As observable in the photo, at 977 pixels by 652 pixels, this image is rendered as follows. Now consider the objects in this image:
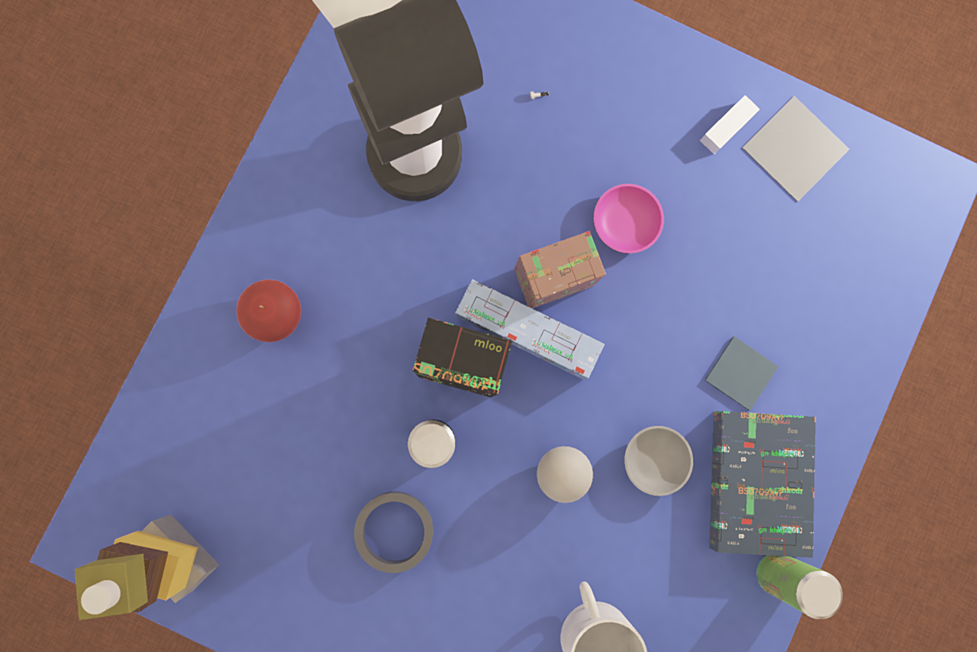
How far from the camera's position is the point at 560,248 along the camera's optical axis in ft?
3.317

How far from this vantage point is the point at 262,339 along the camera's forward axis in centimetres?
103.1

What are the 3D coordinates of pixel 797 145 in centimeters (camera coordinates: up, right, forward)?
(24.3, 41.6, 113.3)

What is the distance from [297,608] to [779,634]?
0.610 meters

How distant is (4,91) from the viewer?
2.025 meters

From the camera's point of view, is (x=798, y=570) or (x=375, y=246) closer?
(x=798, y=570)

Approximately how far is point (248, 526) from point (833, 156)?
90.8cm

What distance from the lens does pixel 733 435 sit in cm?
105.7

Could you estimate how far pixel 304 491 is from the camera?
3.485 ft

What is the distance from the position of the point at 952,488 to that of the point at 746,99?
1.377 meters

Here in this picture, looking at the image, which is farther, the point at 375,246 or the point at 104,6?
the point at 104,6

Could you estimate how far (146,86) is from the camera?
6.693 ft

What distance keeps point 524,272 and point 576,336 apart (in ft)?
0.361

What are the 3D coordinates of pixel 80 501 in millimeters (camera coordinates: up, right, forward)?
(-219, -509, 1050)

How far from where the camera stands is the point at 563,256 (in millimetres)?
1010

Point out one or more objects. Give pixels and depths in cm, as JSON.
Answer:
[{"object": "can", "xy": [431, 443], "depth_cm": 94.2}, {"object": "tile", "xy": [741, 373], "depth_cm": 109.3}]

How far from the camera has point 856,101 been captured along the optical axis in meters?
2.110

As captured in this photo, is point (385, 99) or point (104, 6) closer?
point (385, 99)
